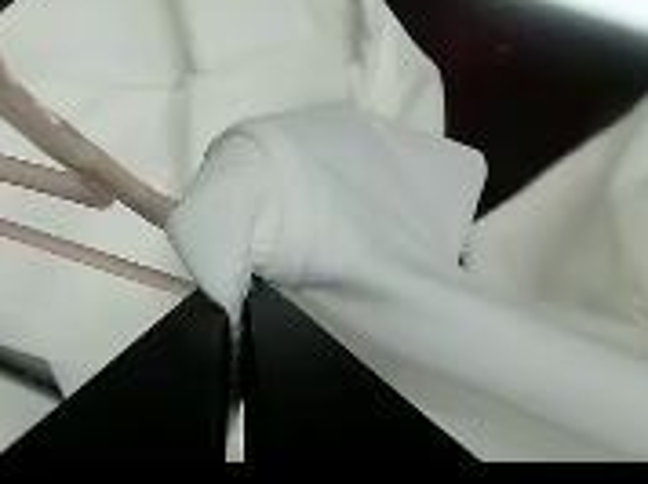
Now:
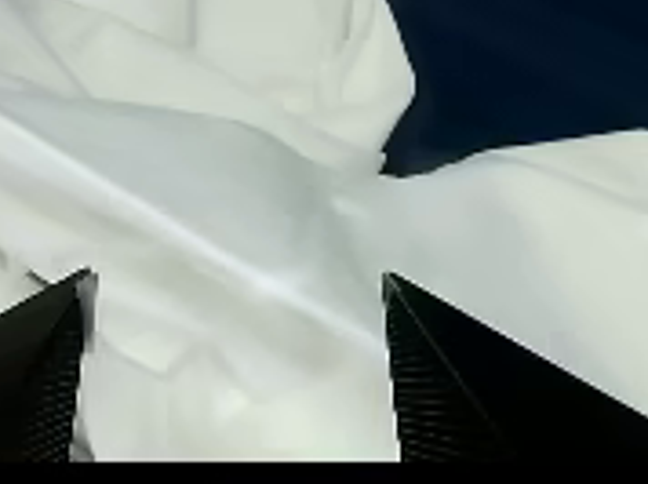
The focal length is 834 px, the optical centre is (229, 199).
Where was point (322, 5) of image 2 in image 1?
[310, 15]
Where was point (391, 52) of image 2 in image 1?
[393, 54]
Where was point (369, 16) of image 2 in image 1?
[364, 20]
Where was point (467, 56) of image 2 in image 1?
[475, 47]
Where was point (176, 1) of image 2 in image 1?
[145, 31]
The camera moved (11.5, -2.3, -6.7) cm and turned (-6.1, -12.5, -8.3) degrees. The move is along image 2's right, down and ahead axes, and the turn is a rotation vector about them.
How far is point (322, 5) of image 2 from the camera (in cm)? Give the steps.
Same point in image 1: (310, 15)
Lens distortion: small
Without the rotation = (310, 15) rotated by (6.1, 12.5, 8.3) degrees = (541, -64)
Shift in x = 541 - 322 = 219 px
Pixels from centre = 541 - 229 = 312 px
Depth = (focal length * move right - pixels from centre * move ahead) / shift = (834 * 11.5 - 312 * (-6.7)) / 219 = (9591 - (-2090.4)) / 219 = 11681.4 / 219 = 53.3 cm
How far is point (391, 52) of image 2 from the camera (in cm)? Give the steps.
Same point in image 1: (393, 54)
Lens distortion: small
Without the rotation = (393, 54) rotated by (6.1, 12.5, 8.3) degrees = (629, -12)
Shift in x = 629 - 391 = 238 px
Pixels from centre = 629 - 229 = 400 px
Depth = (focal length * move right - pixels from centre * move ahead) / shift = (834 * 11.5 - 400 * (-6.7)) / 238 = (9591 - (-2680)) / 238 = 12271 / 238 = 51.6 cm
